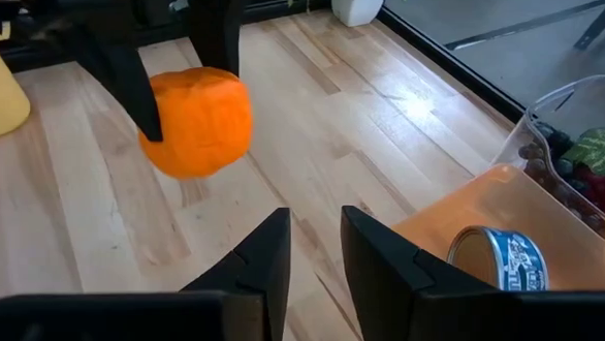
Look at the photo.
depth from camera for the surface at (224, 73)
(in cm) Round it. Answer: Somewhere near 21 cm.
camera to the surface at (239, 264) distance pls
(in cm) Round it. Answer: Approximately 7 cm.
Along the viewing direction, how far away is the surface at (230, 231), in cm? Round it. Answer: That's 31 cm.
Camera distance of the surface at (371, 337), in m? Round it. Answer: Estimated at 0.09 m.
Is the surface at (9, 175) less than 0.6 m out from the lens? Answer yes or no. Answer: Yes.
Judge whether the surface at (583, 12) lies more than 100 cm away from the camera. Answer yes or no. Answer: Yes.
